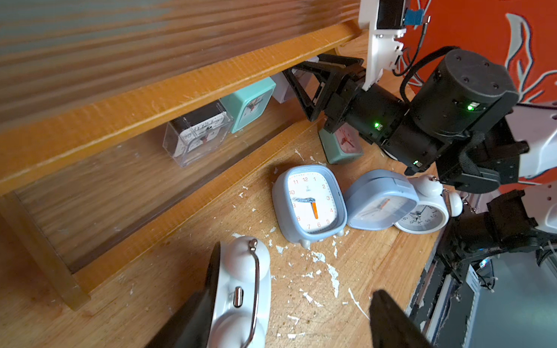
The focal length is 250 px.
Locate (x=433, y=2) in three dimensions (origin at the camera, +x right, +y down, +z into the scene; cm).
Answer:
(41.5, -42.9, 63.5)

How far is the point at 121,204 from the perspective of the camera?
252 mm

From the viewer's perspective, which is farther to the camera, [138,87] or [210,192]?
[210,192]

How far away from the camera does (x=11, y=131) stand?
0.10m

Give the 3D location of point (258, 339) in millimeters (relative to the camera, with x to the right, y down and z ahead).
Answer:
(-13, 105, 177)

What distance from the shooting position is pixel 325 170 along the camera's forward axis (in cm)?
35.6

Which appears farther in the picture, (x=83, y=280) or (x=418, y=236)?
(x=418, y=236)

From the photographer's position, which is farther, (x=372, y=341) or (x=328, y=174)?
(x=328, y=174)

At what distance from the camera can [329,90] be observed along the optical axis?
0.30 metres

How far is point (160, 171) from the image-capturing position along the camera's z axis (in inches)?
10.99

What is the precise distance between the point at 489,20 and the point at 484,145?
53.7 centimetres

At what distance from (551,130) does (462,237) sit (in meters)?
0.30

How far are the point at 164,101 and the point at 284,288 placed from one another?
0.794ft

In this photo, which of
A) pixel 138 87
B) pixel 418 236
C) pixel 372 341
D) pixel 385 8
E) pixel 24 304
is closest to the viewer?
pixel 372 341

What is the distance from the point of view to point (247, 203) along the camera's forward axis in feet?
1.04

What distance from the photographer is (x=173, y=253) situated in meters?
0.26

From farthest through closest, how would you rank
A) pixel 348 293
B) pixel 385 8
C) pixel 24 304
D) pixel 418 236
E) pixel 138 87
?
pixel 418 236
pixel 348 293
pixel 385 8
pixel 24 304
pixel 138 87

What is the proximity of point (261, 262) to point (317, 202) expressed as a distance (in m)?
0.16

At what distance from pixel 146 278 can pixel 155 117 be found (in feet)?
0.56

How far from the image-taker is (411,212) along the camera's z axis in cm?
39.8

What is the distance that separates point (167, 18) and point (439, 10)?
29.61 inches

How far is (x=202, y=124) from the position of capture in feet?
0.78

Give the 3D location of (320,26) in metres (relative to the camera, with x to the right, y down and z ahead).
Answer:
(0.046, -0.152, 0.267)
